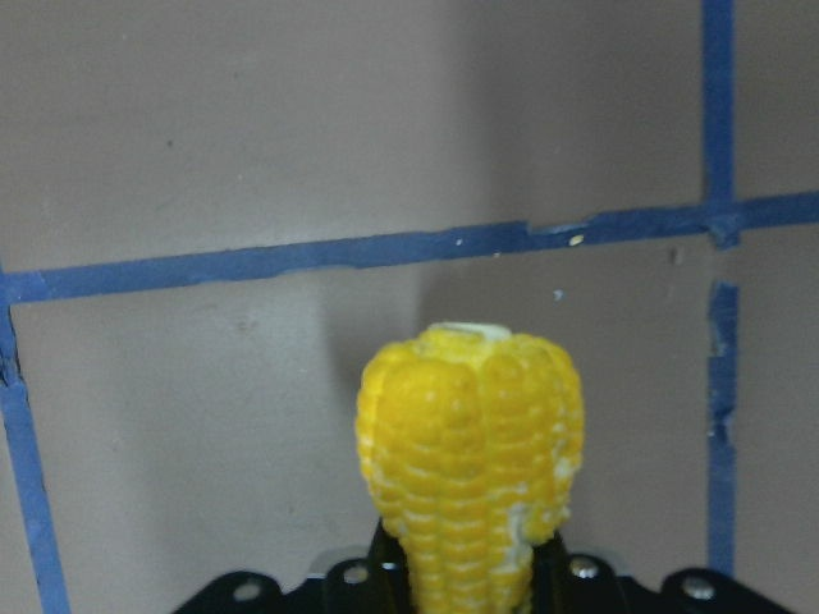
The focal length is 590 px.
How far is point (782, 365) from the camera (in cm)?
19.9
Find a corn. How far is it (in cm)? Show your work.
Location: (470, 418)
Edge pixels: (361, 468), (577, 468)
Apparent span = 577 - 361 = 216 px
Actual span ≈ 4.6 cm
Depth = focal length · actual span / apparent span = 590 · 4.6 / 216 = 12.6 cm
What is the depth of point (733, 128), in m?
0.185
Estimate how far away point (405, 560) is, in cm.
11.9
